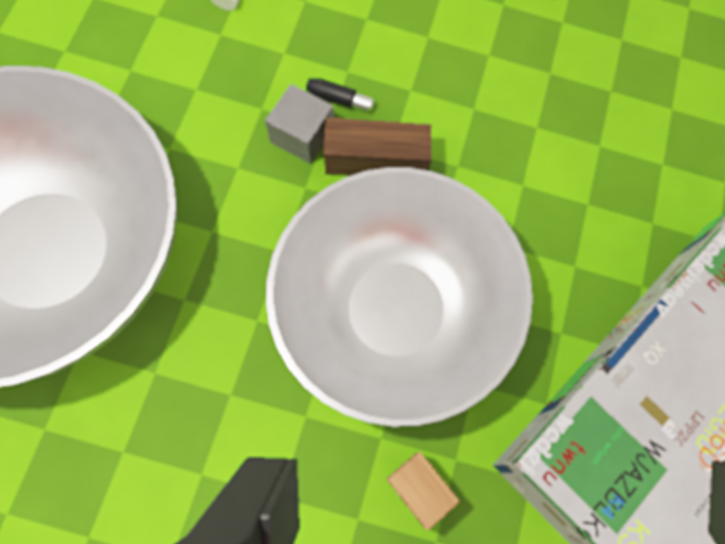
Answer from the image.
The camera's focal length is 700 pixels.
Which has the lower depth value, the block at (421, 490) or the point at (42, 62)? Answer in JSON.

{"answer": "block at (421, 490)"}

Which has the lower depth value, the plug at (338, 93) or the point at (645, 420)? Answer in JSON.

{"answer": "point at (645, 420)"}

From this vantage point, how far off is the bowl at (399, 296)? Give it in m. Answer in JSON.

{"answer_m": 0.445}

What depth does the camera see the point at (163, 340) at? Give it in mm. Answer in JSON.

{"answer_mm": 440}

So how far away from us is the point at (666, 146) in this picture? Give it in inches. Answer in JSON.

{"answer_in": 19.0}

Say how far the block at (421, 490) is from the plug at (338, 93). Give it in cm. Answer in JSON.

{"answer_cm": 26.2}

